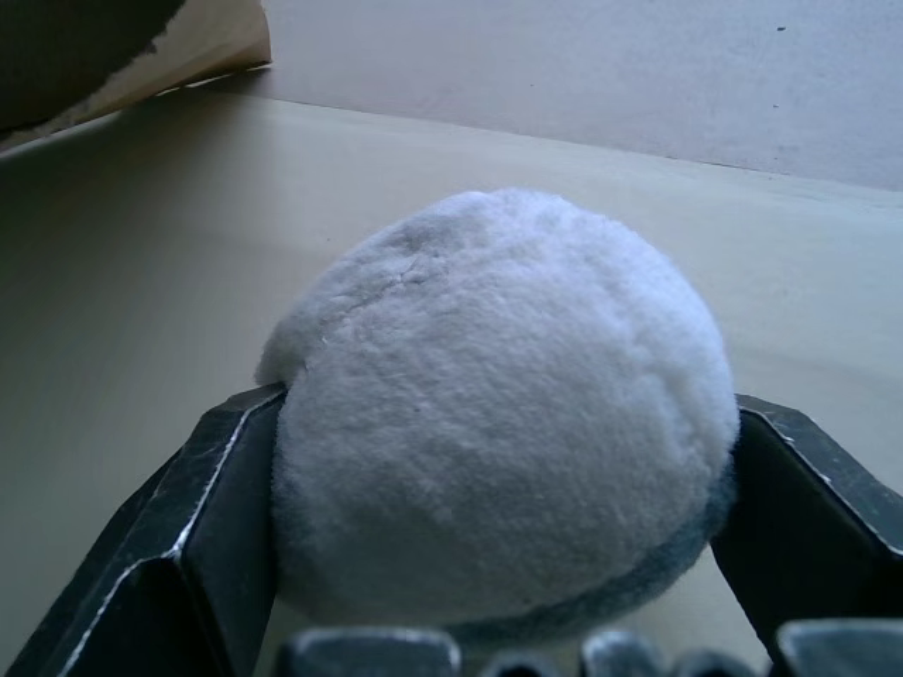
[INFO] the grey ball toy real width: 6.4 cm
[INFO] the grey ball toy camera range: 6.5 cm
